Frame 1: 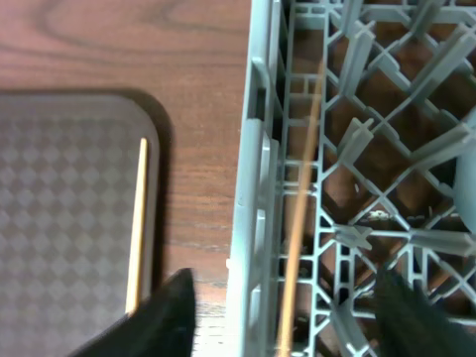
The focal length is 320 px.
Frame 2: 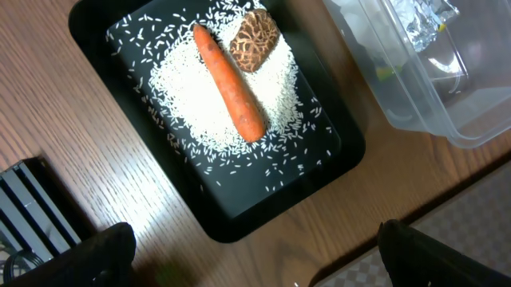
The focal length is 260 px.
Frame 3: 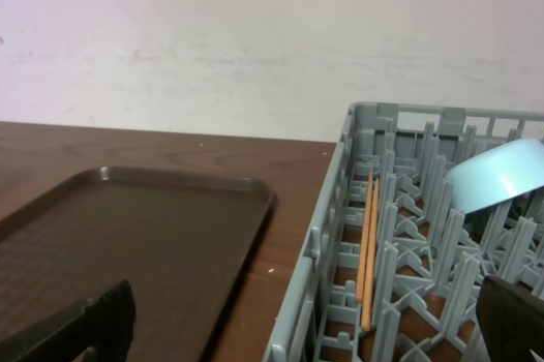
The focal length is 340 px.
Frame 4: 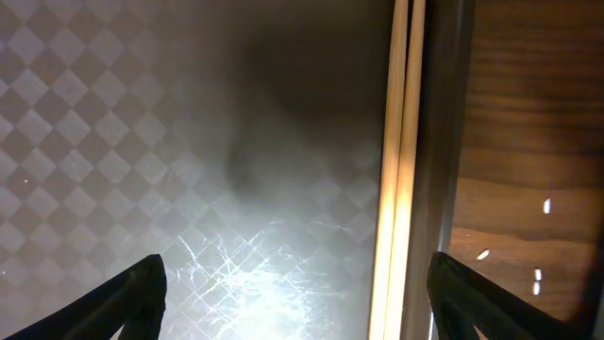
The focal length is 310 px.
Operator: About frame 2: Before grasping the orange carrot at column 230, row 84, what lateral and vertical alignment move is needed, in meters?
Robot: 0.027 meters left / 0.011 meters up.
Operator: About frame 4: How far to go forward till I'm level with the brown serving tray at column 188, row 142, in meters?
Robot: 0.063 meters.
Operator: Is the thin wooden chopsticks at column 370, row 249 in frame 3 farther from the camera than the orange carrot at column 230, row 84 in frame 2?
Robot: Yes.
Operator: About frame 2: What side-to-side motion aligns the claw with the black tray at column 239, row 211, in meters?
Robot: 0.021 meters left.
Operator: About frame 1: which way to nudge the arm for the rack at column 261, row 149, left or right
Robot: Left.
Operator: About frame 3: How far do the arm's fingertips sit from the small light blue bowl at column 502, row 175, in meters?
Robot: 0.275 meters.
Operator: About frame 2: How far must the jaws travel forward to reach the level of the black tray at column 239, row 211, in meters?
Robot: 0.163 meters.
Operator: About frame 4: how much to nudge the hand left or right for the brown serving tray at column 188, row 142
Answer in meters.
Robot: 0.052 meters left.
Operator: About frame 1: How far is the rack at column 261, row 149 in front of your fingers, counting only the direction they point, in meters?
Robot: 0.080 meters.
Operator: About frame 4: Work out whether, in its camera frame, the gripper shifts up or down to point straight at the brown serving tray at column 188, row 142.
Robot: Up.
